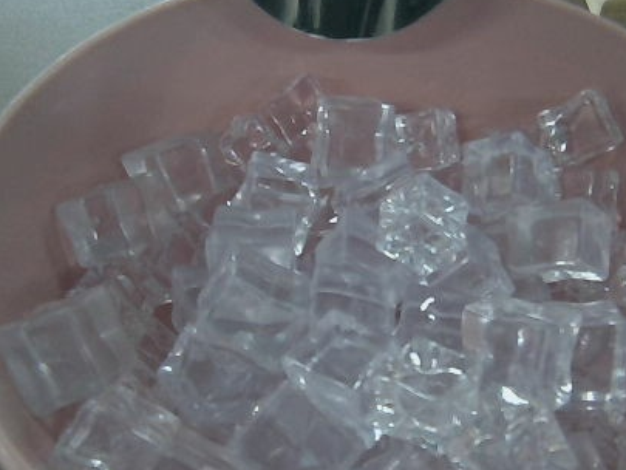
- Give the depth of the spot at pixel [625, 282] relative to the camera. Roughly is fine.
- approximately 21 cm
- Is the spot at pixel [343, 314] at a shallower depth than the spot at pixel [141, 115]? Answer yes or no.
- yes
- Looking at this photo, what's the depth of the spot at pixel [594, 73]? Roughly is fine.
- approximately 23 cm
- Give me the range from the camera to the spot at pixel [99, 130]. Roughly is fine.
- approximately 22 cm
